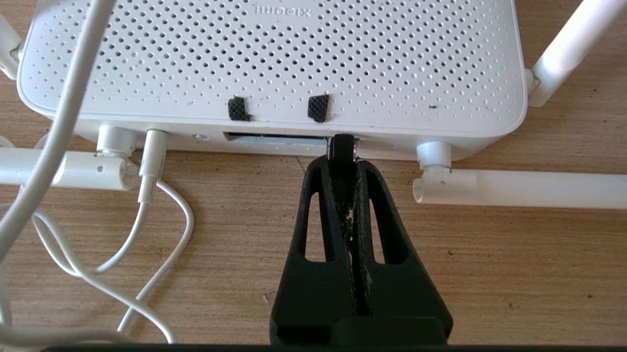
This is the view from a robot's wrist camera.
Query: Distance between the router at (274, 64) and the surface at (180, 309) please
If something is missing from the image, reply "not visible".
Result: 11.4 centimeters
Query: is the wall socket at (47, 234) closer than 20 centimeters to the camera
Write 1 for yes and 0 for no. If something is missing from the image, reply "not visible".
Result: not visible
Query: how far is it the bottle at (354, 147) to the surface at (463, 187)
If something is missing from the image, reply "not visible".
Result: not visible
